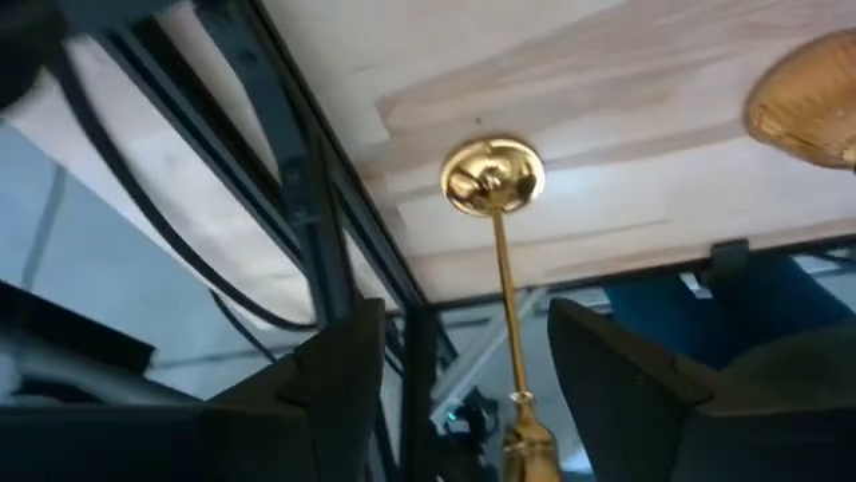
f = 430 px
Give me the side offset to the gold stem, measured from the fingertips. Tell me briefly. 33 mm to the right or so.
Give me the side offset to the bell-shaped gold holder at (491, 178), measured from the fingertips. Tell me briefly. 30 mm to the right or so.
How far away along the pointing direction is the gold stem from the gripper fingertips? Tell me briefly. Looks like 115 mm.
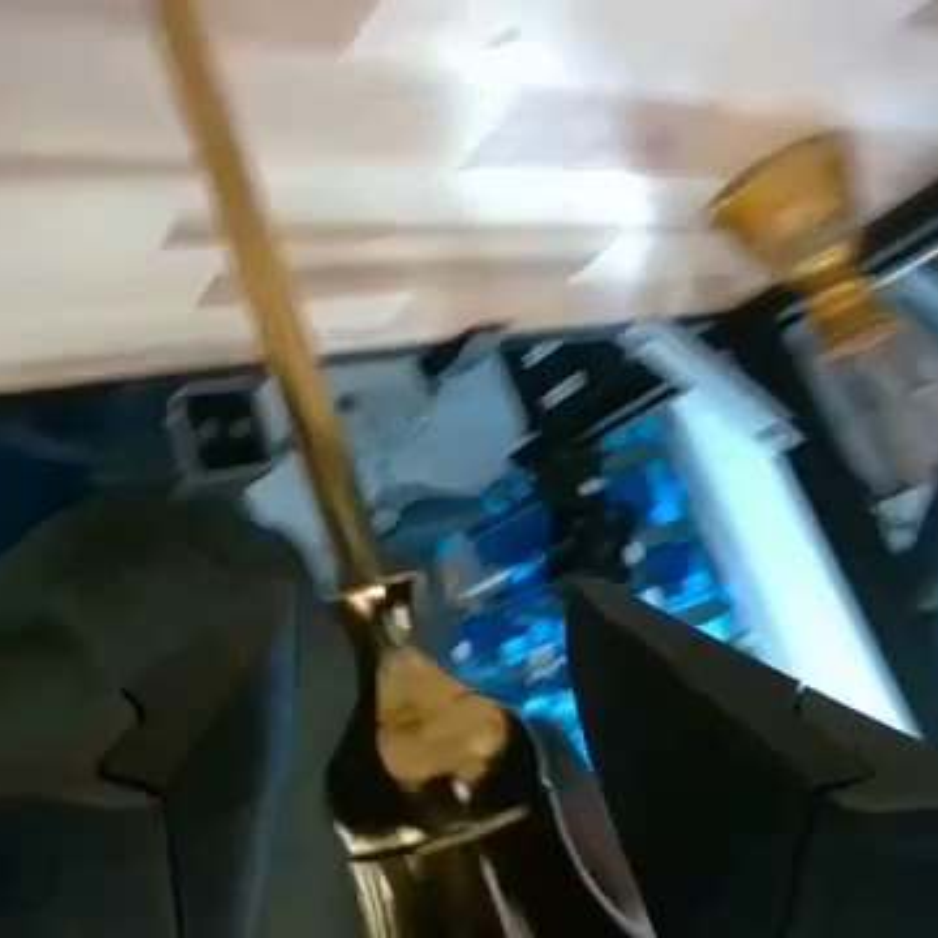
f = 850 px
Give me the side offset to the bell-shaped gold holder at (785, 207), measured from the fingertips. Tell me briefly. 192 mm to the right or so.
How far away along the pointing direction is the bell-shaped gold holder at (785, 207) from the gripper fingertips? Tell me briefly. Looks like 325 mm.
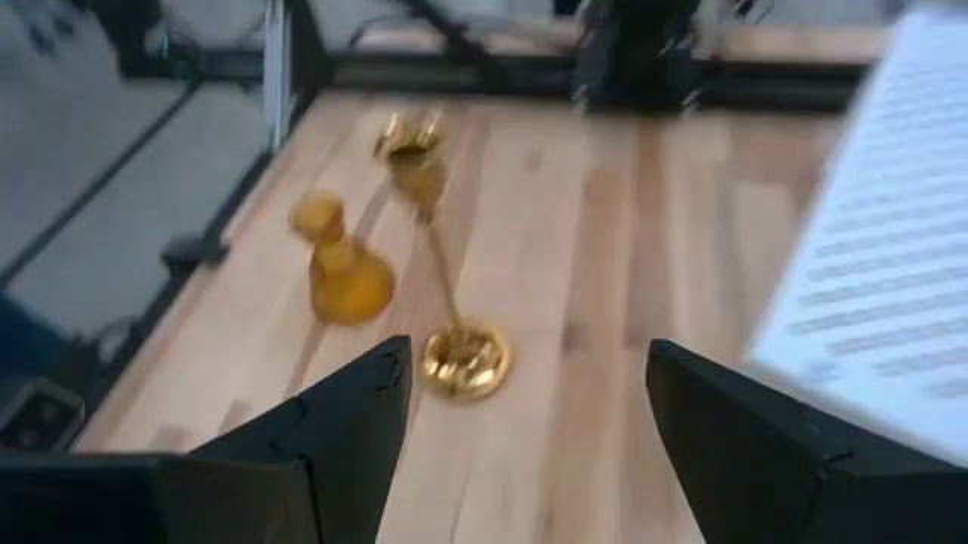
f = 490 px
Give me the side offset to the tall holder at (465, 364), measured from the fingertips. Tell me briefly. 24 mm to the left or so.
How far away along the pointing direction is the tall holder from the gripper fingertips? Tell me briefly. Looks like 204 mm.
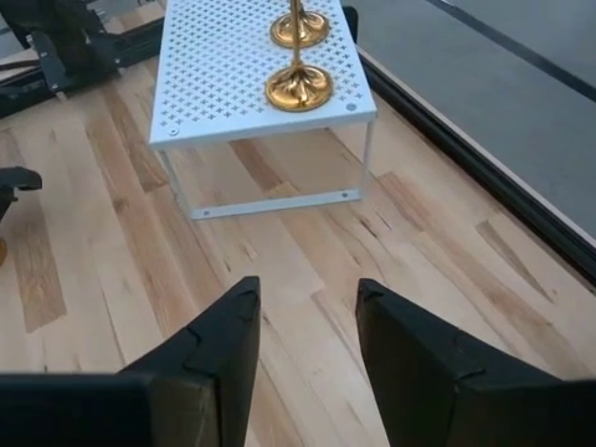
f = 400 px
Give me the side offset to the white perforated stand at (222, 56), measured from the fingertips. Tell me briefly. 65 mm to the left or so.
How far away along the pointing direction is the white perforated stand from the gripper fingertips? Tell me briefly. Looks like 391 mm.
